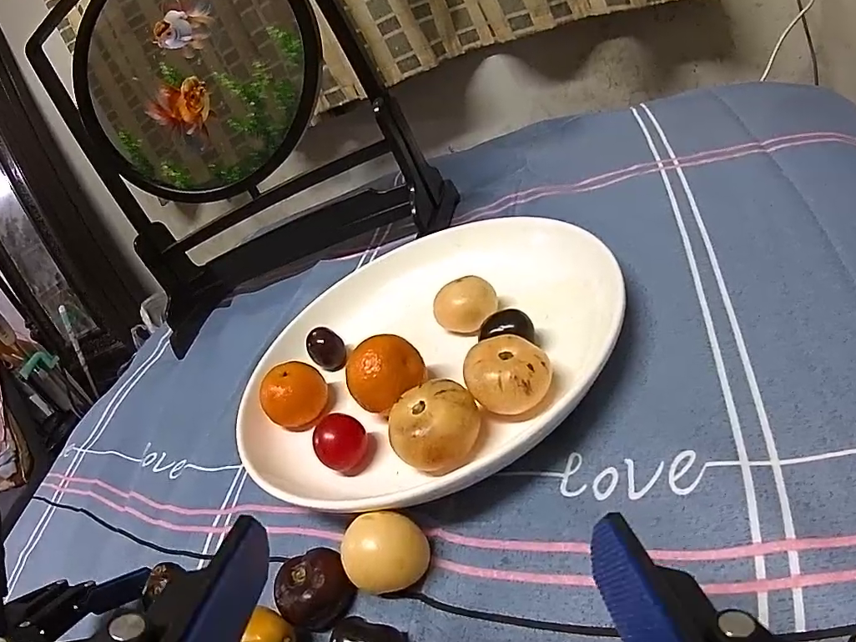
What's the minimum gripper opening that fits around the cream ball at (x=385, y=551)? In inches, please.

1.6 inches.

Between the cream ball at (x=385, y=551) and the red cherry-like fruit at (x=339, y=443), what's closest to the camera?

The cream ball.

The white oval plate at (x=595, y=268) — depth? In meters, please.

0.288 meters.

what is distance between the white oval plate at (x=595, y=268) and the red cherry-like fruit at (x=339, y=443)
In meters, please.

0.177 meters.

